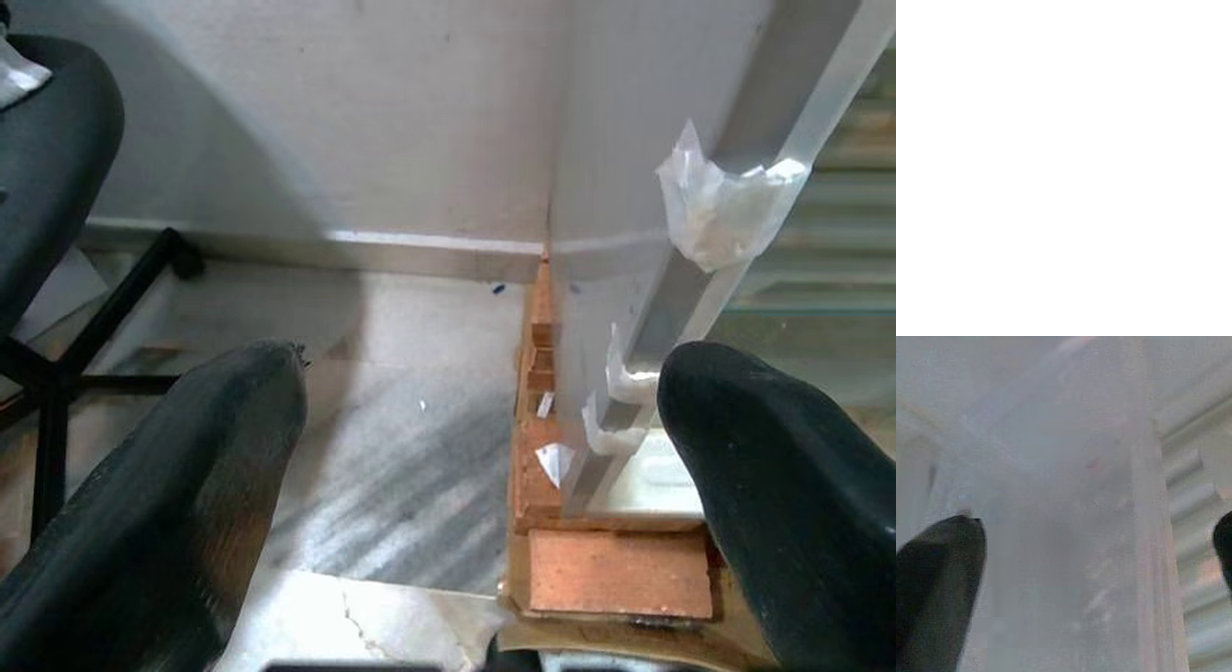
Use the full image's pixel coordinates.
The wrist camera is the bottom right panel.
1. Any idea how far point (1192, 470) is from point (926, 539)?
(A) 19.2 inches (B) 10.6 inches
(B) 10.6 inches
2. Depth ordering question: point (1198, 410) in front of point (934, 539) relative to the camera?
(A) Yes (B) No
(B) No
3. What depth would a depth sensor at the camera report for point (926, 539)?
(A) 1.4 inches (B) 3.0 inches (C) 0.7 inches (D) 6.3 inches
(B) 3.0 inches
